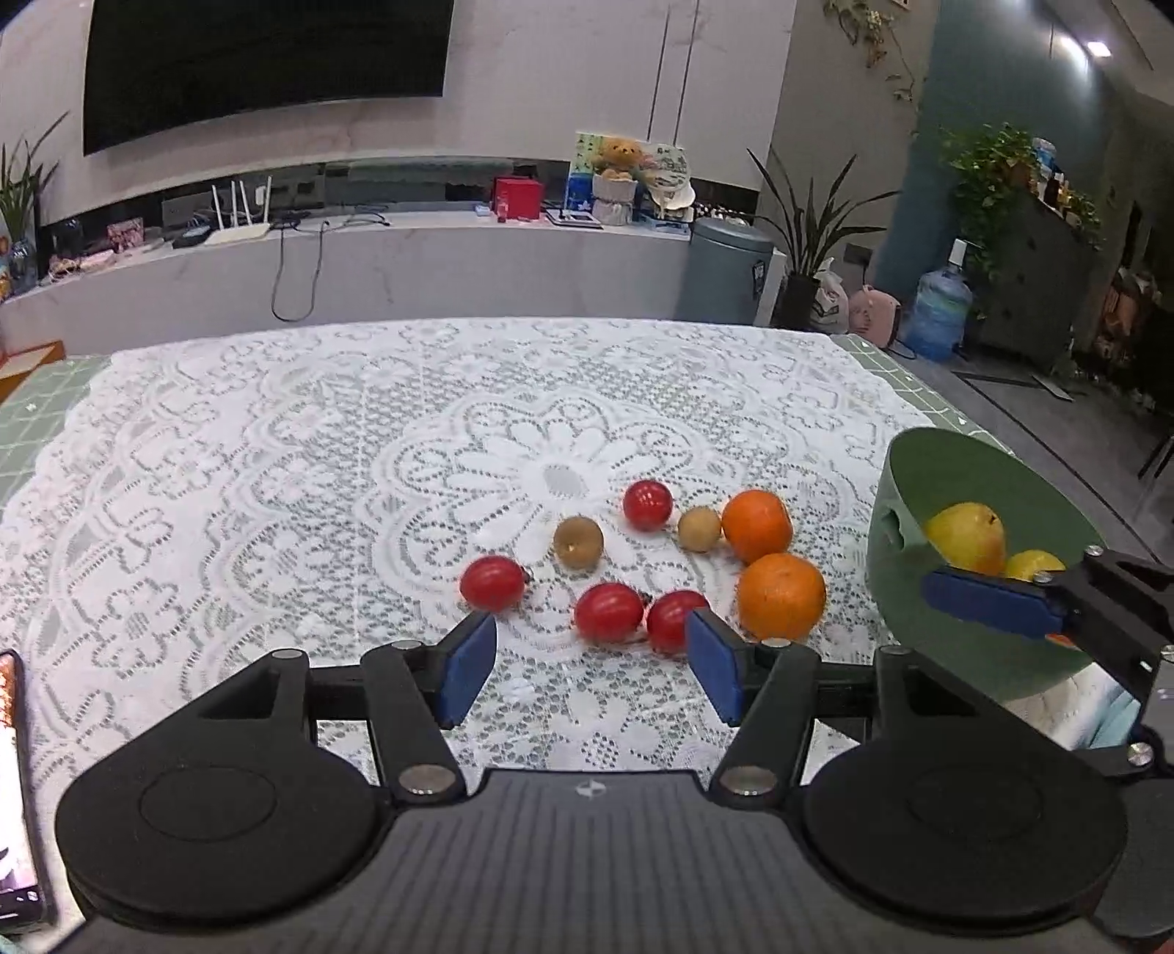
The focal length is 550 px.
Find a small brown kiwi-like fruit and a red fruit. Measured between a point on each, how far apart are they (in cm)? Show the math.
Small brown kiwi-like fruit: pixel (577, 538), depth: about 28.4 cm
Red fruit: pixel (666, 617), depth: about 24.4 cm
Difference across the image: about 5.3 cm
Depth difference = 28.4 - 24.4 = 4.0 cm
Total distance = sqrt(difference across the image^2 + depth difference^2) = sqrt(5.3^2 + 4.0^2) = 6.6 cm
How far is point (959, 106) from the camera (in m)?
1.626
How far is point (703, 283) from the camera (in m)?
1.530
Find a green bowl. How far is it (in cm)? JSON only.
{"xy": [935, 468], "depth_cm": 32.5}
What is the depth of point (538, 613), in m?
0.265
